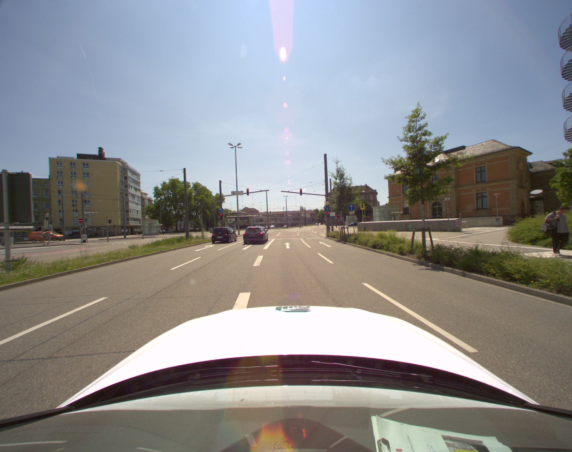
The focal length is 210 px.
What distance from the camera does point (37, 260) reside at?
8.44m

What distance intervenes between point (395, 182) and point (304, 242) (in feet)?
35.1

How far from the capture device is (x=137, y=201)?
78.7m

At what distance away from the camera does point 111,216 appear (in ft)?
213

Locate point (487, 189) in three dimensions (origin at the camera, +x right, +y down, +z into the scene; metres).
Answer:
(30.68, -5.41, 33.28)

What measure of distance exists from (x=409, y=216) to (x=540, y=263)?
43.5 meters

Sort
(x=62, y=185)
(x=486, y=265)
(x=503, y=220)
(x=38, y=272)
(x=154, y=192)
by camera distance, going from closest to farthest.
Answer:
(x=486, y=265) → (x=38, y=272) → (x=503, y=220) → (x=62, y=185) → (x=154, y=192)

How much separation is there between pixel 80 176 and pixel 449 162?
87.4m

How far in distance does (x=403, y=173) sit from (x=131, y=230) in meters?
90.3

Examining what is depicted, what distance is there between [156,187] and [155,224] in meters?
25.6

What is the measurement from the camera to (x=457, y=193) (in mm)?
36144

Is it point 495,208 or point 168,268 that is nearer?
point 168,268

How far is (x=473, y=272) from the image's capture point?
6.12 meters

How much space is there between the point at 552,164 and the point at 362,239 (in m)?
12.0

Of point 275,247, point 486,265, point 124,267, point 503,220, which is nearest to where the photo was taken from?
point 486,265

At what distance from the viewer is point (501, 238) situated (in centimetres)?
1388

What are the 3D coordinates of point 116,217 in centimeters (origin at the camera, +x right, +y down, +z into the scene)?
(-5298, -221, 6524)

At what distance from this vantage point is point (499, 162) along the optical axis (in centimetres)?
3198

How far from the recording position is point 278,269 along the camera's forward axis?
7.58m

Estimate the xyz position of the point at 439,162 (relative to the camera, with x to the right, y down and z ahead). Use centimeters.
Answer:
(569, -234, 815)

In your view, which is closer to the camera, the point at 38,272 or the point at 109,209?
the point at 38,272

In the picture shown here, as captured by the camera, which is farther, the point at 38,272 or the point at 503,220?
the point at 503,220

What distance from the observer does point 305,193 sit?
93.1 feet
